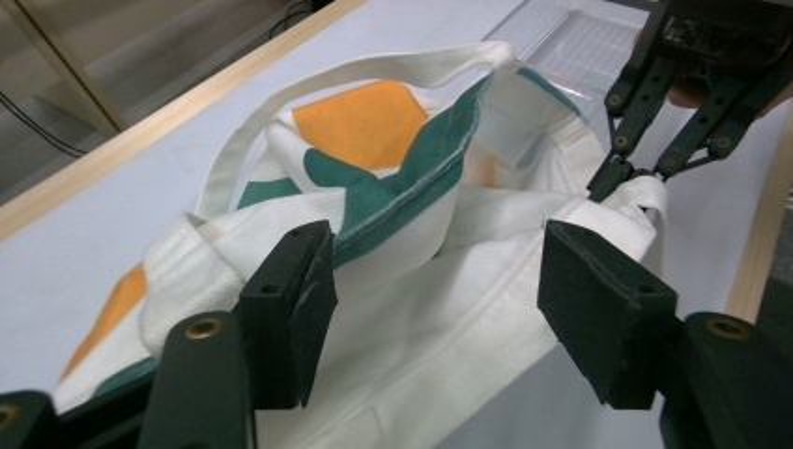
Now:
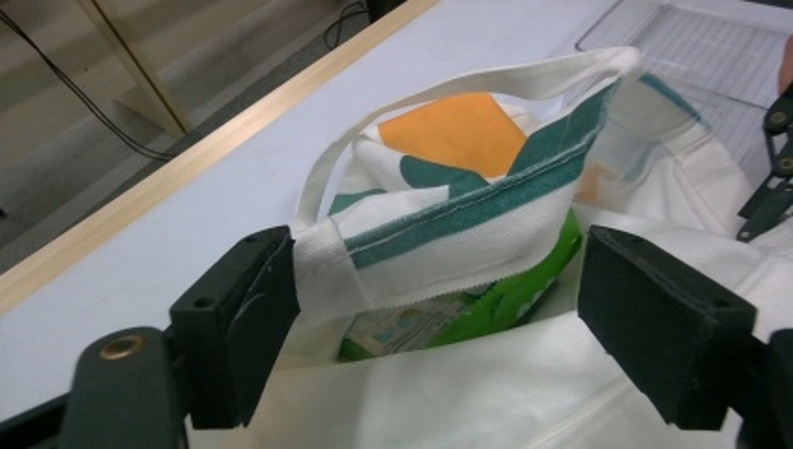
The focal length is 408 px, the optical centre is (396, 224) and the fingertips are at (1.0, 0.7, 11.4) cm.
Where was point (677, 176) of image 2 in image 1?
[560, 165]
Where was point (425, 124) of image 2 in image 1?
[341, 111]
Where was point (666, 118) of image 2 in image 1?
[550, 111]
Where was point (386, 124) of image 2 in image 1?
[301, 109]
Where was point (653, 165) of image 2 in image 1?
[542, 155]
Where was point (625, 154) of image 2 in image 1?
[517, 144]
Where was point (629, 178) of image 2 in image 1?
[521, 167]
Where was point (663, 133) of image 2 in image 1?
[549, 125]
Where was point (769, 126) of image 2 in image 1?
[609, 108]
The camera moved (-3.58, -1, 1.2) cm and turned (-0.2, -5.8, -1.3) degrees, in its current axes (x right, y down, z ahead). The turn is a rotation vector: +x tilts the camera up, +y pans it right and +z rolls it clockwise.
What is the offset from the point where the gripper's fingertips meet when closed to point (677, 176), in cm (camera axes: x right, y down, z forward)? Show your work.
Same point in image 1: (560, 165)
Lens distortion: small
With the camera's turn undone = (560, 165) rotated by (0.2, 5.8, 1.3) degrees = (612, 165)
Disparity in x = 612 − 677 = -65 px
Pixels from centre = 612 − 396 = 216 px
Depth = (focal length × move right − pixels from centre × move ahead) / disparity = (408 × (-3.58) − 216 × 1.2) / (-65) = (-1460.64 − 259.2) / (-65) = -1719.84 / (-65) = 26.5 cm
Right of the camera ≈ 18.5 cm
Down from the camera ≈ -3.2 cm
Offset = (right, down, depth) − fingertips = (18.5, -3.2, 26.5) − (1.0, 0.7, 11.4) = (17.5, -3.9, 15.1) cm
Is that point where the fingertips would close? no
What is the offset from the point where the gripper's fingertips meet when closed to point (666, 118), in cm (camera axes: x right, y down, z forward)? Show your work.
Same point in image 1: (550, 111)
Lens distortion: small
With the camera's turn undone = (550, 111) rotated by (0.2, 5.8, 1.3) degrees = (602, 108)
Disparity in x = 602 − 666 = -64 px
Pixels from centre = 602 − 396 = 206 px
Depth = (focal length × move right − pixels from centre × move ahead) / disparity = (408 × (-3.58) − 206 × 1.2) / (-64) = (-1460.64 − 247.2) / (-64) = -1707.84 / (-64) = 26.7 cm
Right of the camera ≈ 17.9 cm
Down from the camera ≈ -7.0 cm
Offset = (right, down, depth) − fingertips = (17.9, -7.0, 26.7) − (1.0, 0.7, 11.4) = (16.9, -7.7, 15.3) cm
Is that point where the fingertips would close? no
